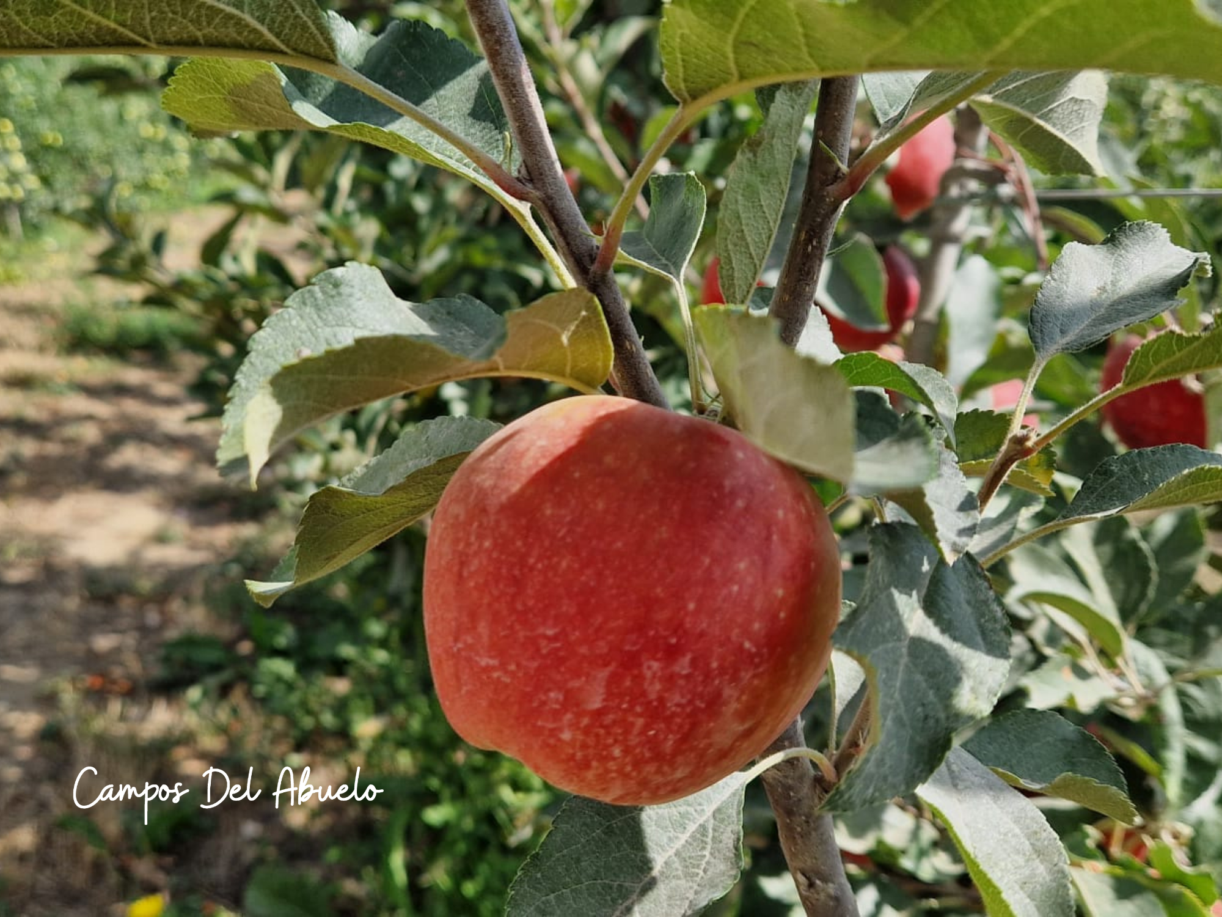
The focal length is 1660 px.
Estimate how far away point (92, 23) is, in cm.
32.0
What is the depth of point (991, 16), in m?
0.266
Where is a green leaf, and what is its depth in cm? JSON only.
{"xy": [392, 354], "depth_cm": 29.8}
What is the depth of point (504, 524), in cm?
32.5
